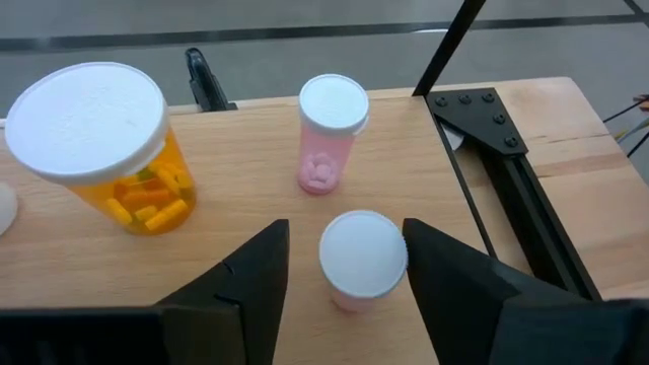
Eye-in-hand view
The arm must reach the cap located at x=86, y=127, starting from the small pink bottle located at x=335, y=101; which direction across the image is that, left or right? Answer: left
Seen from the camera, would moving rightward make the gripper's sideways miss of the cap located at x=86, y=127 worse? Answer: yes
